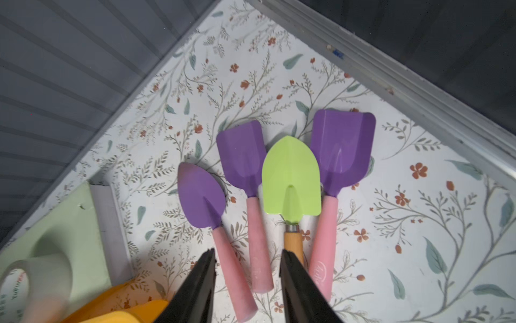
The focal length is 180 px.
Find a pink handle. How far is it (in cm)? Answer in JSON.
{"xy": [242, 301], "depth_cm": 20.9}
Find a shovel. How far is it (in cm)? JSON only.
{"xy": [343, 131], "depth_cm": 22.7}
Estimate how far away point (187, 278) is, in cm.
6.9
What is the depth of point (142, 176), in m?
0.34
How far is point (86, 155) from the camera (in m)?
0.40
